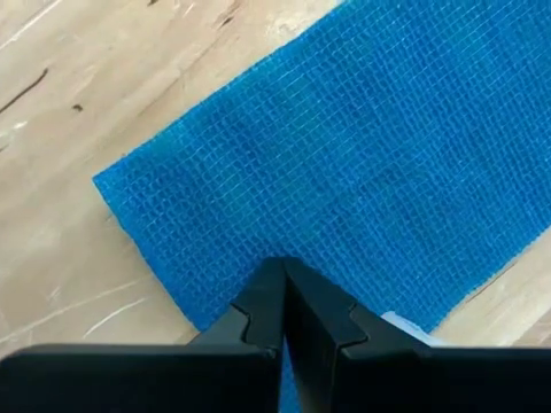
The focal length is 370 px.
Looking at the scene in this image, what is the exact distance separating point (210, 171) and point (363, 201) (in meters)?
0.046

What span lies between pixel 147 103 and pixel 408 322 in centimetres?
10.2

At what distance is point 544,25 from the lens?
4.82 inches

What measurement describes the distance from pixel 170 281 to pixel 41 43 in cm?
6.9

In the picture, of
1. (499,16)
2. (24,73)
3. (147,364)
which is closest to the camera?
(147,364)

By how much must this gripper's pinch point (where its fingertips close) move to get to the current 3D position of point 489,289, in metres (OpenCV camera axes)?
(0.073, 0.010, 0.027)

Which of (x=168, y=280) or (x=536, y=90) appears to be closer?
(x=168, y=280)

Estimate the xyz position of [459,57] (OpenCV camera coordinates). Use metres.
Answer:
(0.055, -0.044, 0.114)

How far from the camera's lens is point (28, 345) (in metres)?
0.096

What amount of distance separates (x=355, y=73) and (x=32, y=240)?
0.098 metres

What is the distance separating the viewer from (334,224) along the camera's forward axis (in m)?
0.110

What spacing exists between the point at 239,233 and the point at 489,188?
0.267 feet

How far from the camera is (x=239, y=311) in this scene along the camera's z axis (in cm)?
7.0

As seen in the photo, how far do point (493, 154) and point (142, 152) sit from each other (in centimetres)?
10.6

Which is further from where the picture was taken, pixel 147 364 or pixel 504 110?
pixel 504 110

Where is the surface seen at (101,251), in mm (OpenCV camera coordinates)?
(-48, 12, 98)

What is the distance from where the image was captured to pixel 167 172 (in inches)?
3.82

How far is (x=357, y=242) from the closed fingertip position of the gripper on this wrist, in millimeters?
24

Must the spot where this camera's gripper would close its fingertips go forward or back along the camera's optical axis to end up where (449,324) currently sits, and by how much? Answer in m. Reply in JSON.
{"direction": "forward", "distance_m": 0.024}

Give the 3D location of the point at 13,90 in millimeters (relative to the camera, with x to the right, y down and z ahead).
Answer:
(-65, -29, 87)

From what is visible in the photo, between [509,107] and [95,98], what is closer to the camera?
[95,98]

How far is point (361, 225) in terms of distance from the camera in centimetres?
11.2

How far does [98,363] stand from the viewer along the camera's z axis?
0.107 ft

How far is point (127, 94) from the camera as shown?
0.094 m

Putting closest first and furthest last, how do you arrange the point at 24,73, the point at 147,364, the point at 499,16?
1. the point at 147,364
2. the point at 24,73
3. the point at 499,16

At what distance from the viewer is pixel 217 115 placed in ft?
0.323

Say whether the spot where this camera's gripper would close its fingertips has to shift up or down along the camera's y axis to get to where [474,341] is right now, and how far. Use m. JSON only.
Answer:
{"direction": "down", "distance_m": 0.029}
